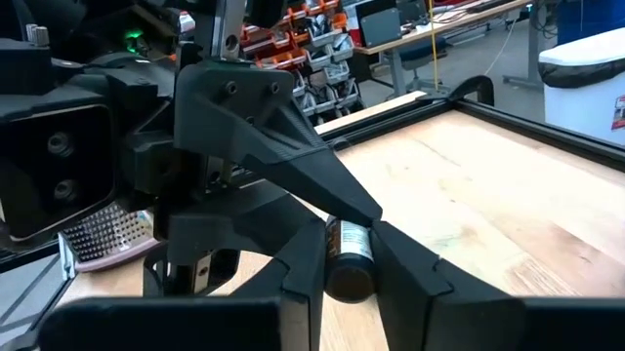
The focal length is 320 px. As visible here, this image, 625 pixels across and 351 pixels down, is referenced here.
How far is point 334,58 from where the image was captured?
1.942 m

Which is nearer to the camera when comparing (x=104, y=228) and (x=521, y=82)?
(x=104, y=228)

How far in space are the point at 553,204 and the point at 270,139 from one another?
0.346 meters

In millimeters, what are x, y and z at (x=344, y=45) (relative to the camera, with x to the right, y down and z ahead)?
(181, -815, 1938)

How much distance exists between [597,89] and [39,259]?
1.871 meters

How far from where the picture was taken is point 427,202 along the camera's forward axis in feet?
1.298

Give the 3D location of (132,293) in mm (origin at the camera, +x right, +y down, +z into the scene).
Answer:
(-237, 150, 411)

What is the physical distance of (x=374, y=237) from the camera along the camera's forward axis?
9.3 centimetres

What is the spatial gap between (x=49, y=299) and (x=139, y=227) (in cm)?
15.6

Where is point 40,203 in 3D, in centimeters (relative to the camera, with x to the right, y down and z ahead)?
(-9.1, 0.8, 10.4)

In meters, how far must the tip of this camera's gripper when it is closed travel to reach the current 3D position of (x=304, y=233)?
0.022

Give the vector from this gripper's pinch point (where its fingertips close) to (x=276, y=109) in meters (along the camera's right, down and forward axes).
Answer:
(-0.026, -0.048, 0.026)

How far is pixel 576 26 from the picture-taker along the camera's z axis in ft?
7.109

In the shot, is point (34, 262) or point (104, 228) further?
point (34, 262)

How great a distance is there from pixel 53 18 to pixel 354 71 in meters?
2.055

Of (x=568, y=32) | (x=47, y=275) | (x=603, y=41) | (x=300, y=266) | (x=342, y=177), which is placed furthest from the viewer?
(x=568, y=32)

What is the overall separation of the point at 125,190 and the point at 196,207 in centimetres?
3.0

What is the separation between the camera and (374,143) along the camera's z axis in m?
0.584

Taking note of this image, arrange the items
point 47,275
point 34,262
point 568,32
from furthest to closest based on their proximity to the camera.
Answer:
point 568,32 → point 34,262 → point 47,275

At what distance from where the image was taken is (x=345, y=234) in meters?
0.099

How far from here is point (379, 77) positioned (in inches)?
130.36

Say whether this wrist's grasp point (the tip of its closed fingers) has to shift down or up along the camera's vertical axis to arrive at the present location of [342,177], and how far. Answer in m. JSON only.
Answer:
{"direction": "up", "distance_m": 0.019}

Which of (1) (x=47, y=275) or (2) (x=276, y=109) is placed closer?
(2) (x=276, y=109)

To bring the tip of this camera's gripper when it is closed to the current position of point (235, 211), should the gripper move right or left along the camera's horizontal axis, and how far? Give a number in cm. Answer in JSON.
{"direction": "left", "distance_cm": 4.3}

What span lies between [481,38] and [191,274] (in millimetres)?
4535

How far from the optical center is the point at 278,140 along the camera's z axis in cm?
12.1

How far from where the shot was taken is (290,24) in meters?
1.919
